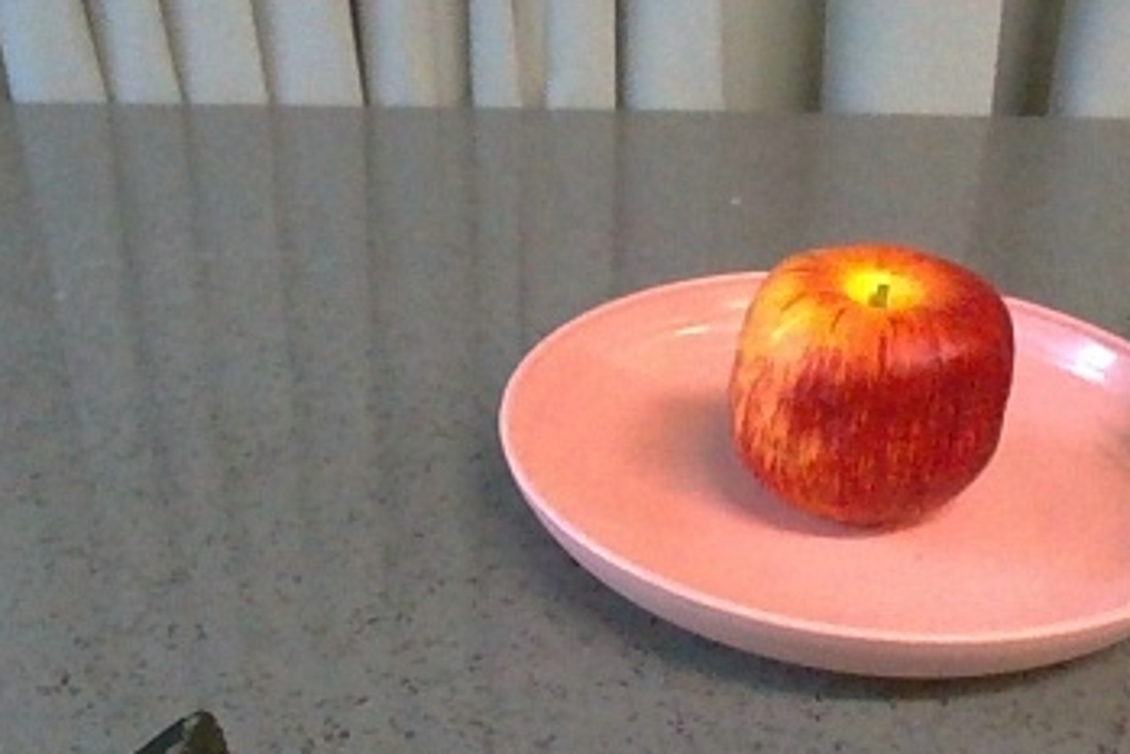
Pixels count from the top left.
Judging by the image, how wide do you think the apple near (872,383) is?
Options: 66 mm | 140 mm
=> 66 mm
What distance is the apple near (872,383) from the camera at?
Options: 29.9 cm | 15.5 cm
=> 29.9 cm
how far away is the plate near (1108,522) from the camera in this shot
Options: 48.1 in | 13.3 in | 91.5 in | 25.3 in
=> 13.3 in
